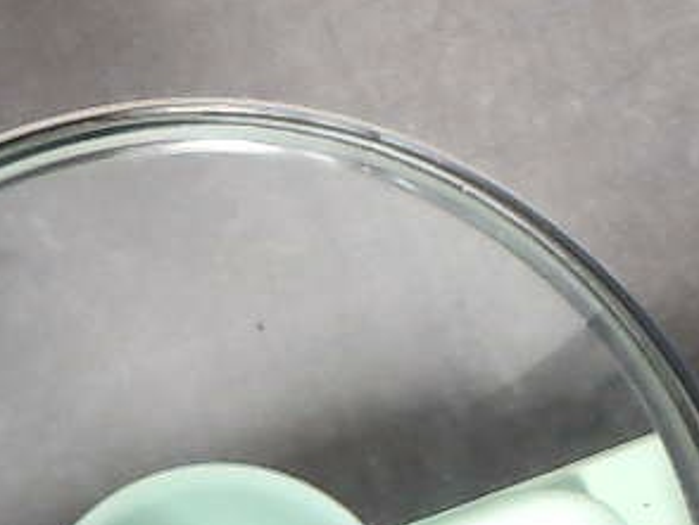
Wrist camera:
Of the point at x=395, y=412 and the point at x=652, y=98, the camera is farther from the point at x=652, y=98.
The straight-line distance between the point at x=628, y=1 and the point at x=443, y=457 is 21 centimetres.
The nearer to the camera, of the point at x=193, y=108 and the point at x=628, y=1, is the point at x=193, y=108.
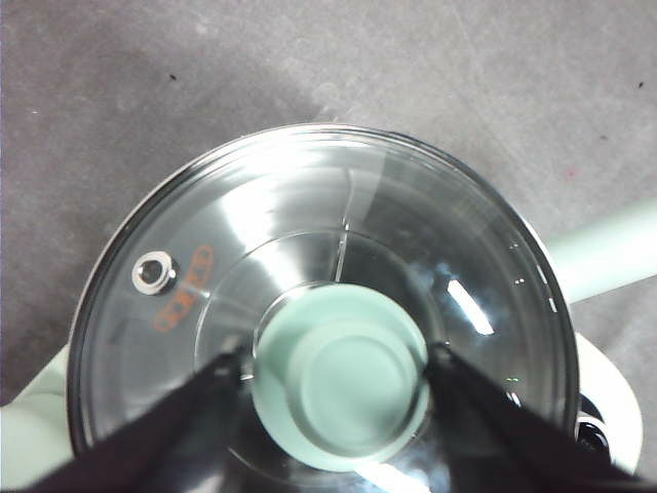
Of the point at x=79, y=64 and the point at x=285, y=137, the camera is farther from the point at x=79, y=64.
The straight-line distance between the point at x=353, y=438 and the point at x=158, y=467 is 4 centimetres.
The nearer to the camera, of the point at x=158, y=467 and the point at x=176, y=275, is the point at x=158, y=467.
